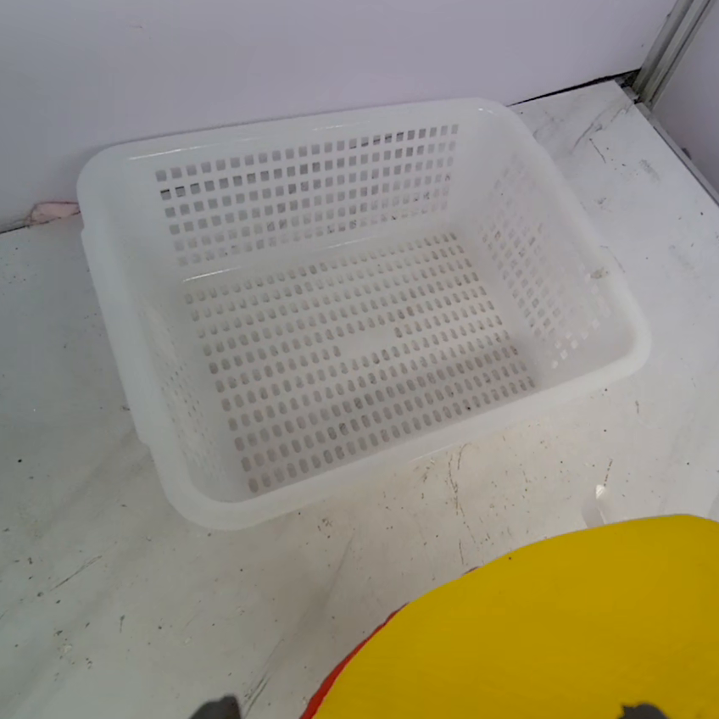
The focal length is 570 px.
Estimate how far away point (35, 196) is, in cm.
45.1
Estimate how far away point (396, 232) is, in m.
0.540
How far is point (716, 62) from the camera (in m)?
0.703
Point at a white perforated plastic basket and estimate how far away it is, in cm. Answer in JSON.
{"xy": [363, 289], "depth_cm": 51.1}
